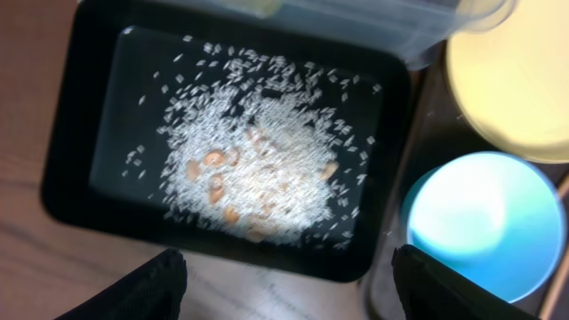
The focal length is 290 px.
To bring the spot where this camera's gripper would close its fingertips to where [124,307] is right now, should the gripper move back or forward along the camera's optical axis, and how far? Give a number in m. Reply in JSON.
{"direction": "back", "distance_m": 0.027}

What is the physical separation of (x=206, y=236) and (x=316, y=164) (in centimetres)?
11.9

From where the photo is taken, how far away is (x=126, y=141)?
0.26 m

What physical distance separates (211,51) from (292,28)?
8.3cm

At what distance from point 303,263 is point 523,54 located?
0.28 meters

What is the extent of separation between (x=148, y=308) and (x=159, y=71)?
233mm

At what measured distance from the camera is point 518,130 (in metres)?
0.26

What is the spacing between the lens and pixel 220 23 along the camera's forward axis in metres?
0.24

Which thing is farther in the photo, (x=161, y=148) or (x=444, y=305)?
(x=161, y=148)

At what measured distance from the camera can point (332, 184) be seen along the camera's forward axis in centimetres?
26.5

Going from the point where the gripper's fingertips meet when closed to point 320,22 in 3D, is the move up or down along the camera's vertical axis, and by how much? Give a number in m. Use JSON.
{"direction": "up", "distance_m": 0.132}

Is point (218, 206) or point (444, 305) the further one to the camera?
point (218, 206)

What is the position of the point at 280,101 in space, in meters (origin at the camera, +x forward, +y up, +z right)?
(0.263, 0.053, -0.006)

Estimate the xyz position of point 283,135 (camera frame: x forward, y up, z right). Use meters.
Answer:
(0.262, 0.023, -0.003)

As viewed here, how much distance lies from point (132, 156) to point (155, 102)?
53 millimetres

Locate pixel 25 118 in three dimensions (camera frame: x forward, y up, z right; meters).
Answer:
(0.266, 0.039, -0.243)

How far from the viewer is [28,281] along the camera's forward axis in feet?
0.89

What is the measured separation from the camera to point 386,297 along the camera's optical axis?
26.9 centimetres

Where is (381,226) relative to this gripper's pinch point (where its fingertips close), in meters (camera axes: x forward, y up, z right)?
(0.141, -0.020, 0.079)

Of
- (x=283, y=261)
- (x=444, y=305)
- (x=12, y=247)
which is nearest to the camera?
(x=444, y=305)

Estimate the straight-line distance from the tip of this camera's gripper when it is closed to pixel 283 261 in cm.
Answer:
16.1

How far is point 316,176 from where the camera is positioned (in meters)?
0.26

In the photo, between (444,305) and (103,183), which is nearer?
(444,305)

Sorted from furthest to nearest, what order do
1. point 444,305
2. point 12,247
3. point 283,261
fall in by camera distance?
point 12,247 > point 283,261 > point 444,305

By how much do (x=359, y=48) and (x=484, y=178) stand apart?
15.7 centimetres

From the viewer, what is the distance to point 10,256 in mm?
269

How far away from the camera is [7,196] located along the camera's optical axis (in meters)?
0.27
